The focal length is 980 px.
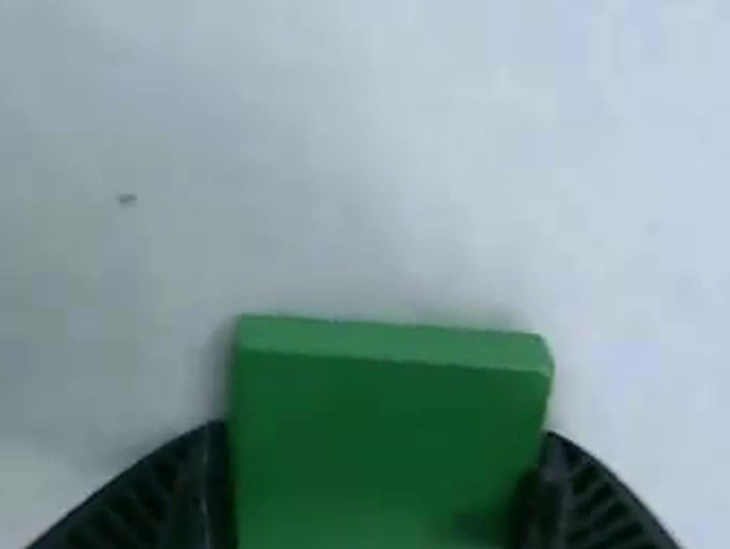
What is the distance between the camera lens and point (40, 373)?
114 millimetres

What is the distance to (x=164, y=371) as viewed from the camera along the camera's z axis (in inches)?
4.48

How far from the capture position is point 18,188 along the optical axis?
105 mm

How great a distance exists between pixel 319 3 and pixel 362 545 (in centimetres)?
6.2

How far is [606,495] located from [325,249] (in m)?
0.040

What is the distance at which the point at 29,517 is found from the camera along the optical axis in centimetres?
12.2

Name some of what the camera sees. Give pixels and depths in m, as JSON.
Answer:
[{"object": "green square", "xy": [388, 417], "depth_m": 0.108}]

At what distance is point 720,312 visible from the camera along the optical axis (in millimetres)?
111

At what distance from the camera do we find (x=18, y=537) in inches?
4.83

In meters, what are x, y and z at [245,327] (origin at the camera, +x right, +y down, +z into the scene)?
(-0.013, 0.006, 0.109)

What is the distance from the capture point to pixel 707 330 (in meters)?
0.112

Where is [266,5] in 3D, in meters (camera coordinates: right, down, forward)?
(-0.010, -0.027, 0.098)

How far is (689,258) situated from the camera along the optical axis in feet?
0.356

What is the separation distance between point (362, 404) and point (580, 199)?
0.032 meters

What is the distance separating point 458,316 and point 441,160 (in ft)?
0.060
